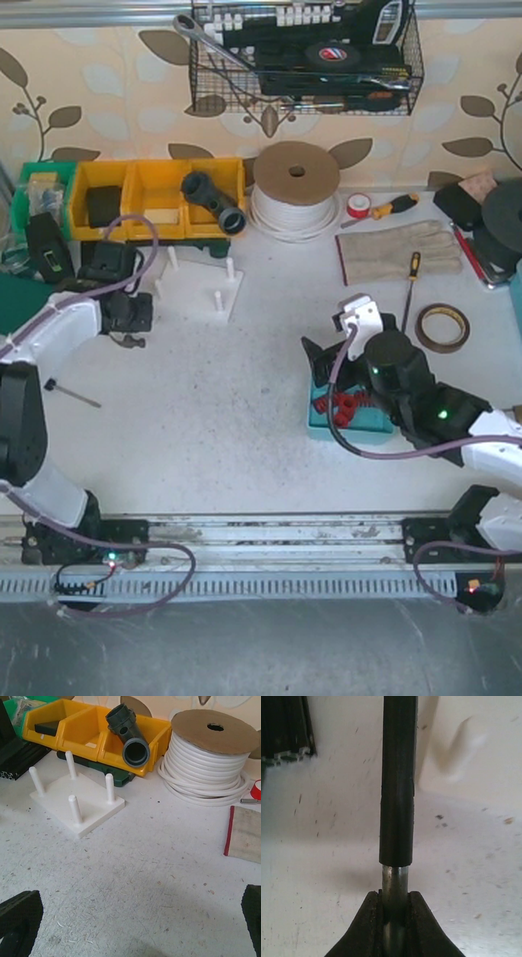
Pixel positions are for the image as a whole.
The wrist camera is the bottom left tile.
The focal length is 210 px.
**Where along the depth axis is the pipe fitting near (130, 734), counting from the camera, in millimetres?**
I'd say 427mm.

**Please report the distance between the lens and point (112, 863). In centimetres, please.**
About 33.5cm from the camera.

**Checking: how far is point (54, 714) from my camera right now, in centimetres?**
Its depth is about 60.2cm.

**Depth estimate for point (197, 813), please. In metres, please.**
It's 0.411m away.

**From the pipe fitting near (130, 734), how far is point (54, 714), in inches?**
Around 12.2in, point to point.

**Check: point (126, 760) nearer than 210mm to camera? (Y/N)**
N.

